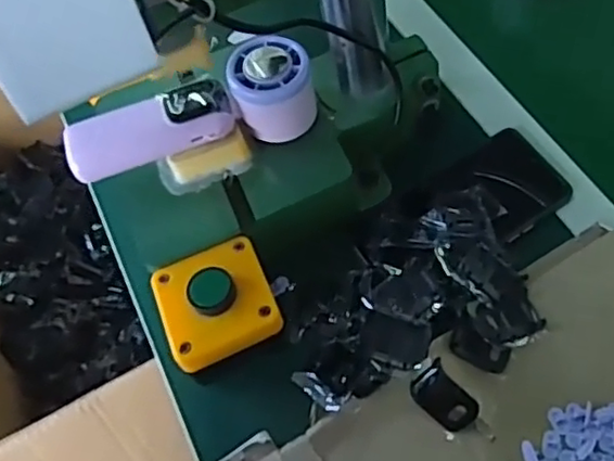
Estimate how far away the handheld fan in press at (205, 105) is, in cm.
45.5
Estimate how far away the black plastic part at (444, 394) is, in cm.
41.3
